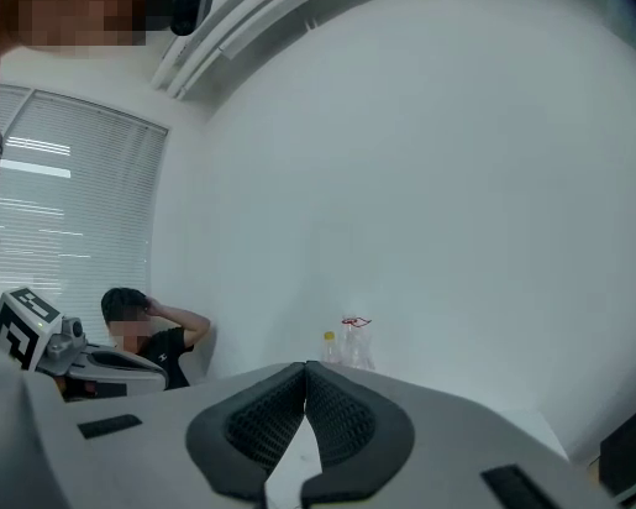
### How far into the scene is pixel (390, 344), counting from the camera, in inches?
16.7

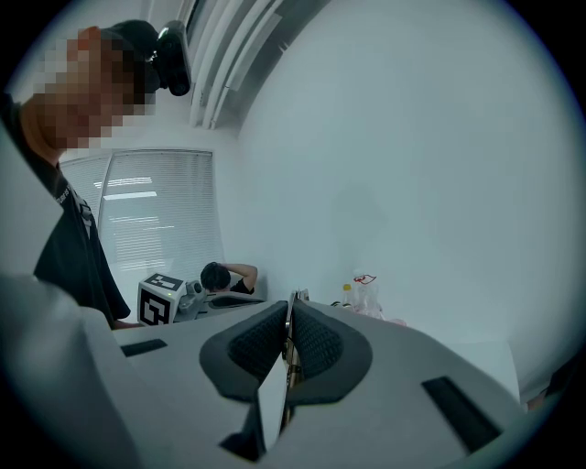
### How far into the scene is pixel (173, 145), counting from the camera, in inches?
39.2

